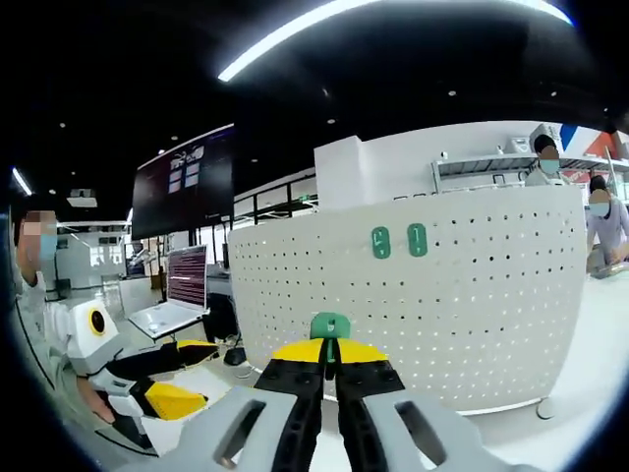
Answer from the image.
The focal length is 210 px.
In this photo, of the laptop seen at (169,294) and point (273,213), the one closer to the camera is the laptop seen at (169,294).
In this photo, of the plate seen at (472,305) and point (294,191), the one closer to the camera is the plate seen at (472,305).
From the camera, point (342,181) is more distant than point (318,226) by 2459 millimetres.
